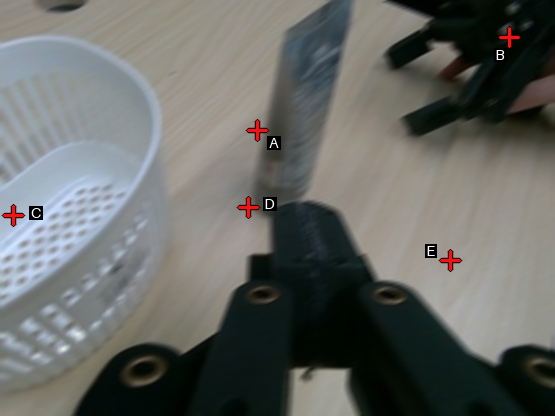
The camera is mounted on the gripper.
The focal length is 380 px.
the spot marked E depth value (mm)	269
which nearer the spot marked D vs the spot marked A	spot marked D
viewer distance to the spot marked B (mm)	291
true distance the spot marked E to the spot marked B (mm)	179
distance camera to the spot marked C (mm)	227
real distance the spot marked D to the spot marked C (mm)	149
